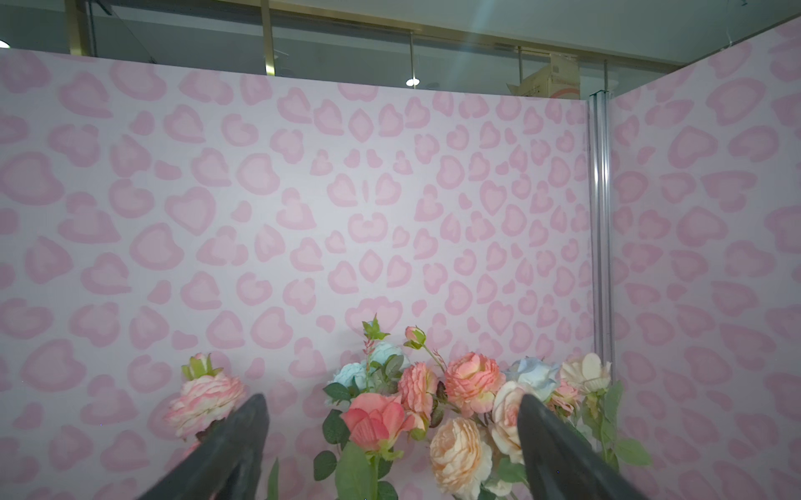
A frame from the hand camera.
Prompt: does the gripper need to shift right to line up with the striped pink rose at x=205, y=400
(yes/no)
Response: No.

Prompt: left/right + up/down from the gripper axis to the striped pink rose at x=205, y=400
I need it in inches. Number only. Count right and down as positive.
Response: -7.6, 7.1

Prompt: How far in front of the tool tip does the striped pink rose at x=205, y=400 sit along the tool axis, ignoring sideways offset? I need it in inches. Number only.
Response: 5.5

